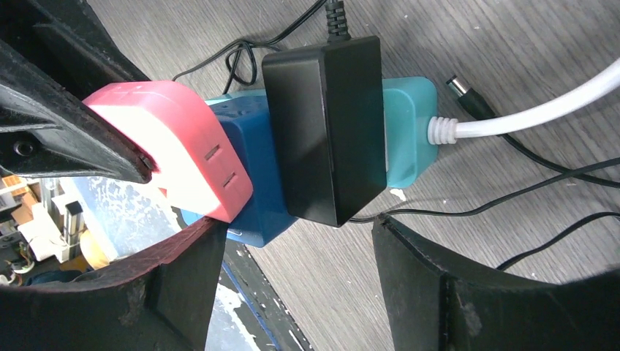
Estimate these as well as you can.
Ignoring the half of the frame that the pink plug is in, which half remains to look at, right or left?
=> Right.
Reading the photo right to left like a line of Arabic text, do you come to the pink plug after or before the photo's centre?
=> After.
Scrolling through this picture from its upper end, which of the blue segment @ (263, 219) or the pink plug do you come across first?
=> The pink plug.
